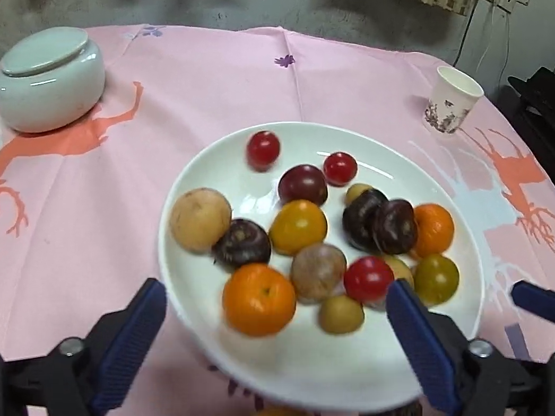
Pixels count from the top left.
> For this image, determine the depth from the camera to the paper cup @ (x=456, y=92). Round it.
35 cm.
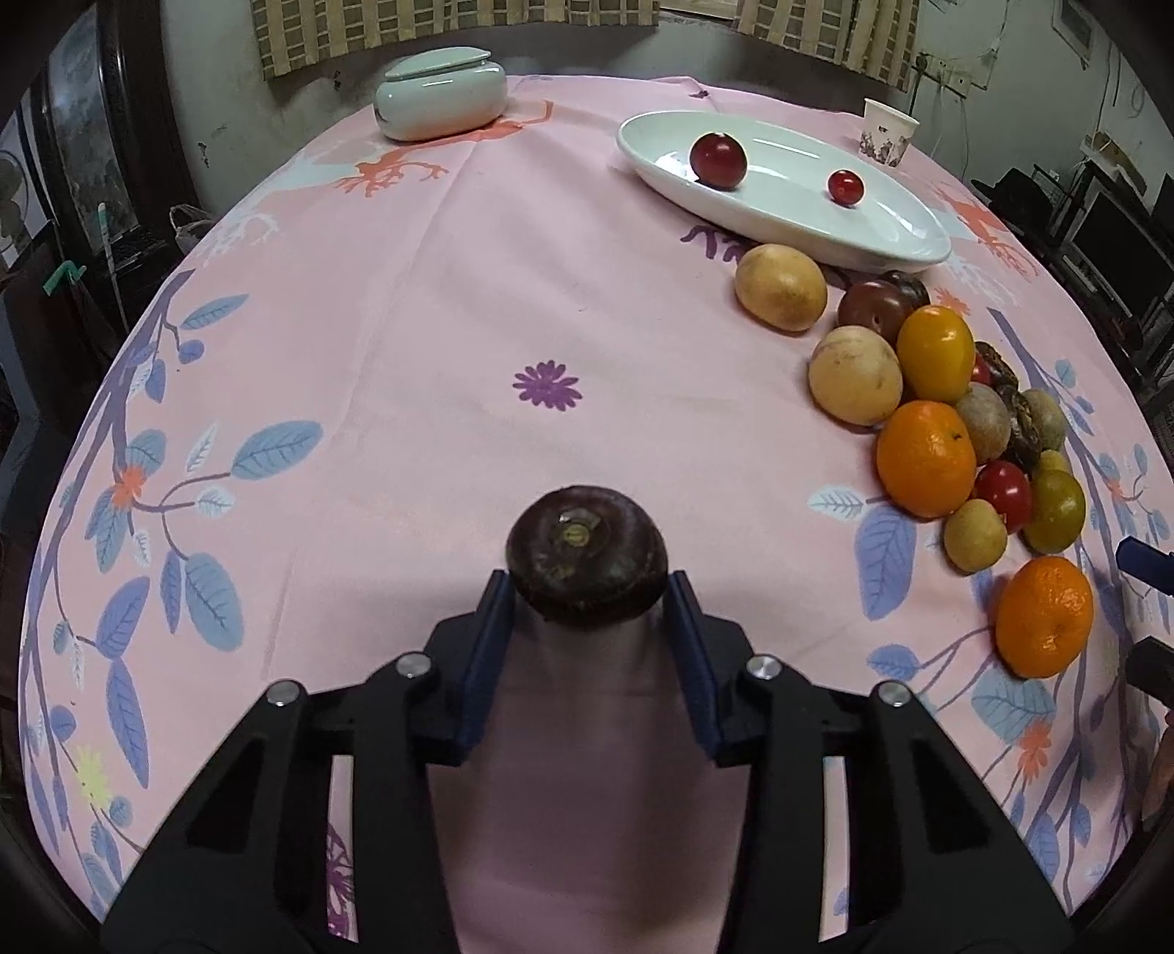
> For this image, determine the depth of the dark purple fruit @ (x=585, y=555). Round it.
11 cm.
